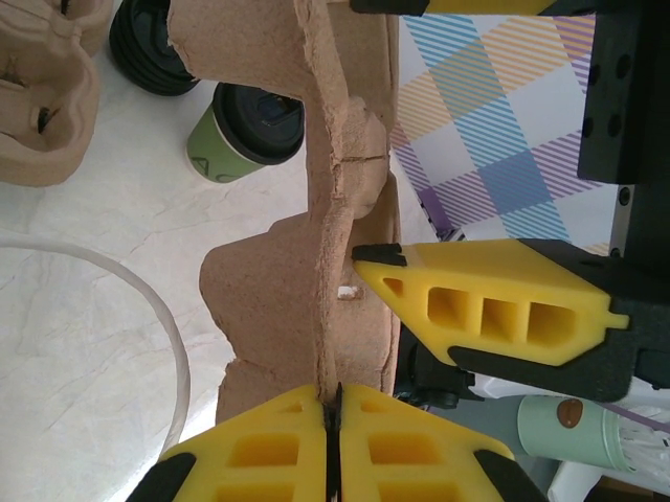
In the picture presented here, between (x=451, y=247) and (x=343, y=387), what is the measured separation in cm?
5.8

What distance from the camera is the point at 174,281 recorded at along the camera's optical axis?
1.292 feet

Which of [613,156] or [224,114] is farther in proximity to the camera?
[224,114]

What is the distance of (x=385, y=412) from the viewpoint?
75mm

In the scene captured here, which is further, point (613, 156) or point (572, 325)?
point (613, 156)

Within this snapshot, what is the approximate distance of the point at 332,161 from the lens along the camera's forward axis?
92 millimetres

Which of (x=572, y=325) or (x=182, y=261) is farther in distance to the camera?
(x=182, y=261)

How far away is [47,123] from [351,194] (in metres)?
0.309

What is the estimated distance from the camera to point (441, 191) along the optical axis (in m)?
0.730

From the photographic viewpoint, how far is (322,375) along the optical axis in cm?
8.2

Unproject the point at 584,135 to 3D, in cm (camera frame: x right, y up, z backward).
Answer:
(8.4, 3.9, -13.4)

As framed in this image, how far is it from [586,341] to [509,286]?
21 mm

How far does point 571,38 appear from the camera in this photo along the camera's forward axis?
1.678 feet

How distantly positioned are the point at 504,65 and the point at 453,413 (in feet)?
1.680

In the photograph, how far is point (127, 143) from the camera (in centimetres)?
39.0

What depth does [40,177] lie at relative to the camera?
0.941 ft

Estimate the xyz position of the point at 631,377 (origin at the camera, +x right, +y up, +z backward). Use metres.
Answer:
(0.067, -0.028, -0.090)
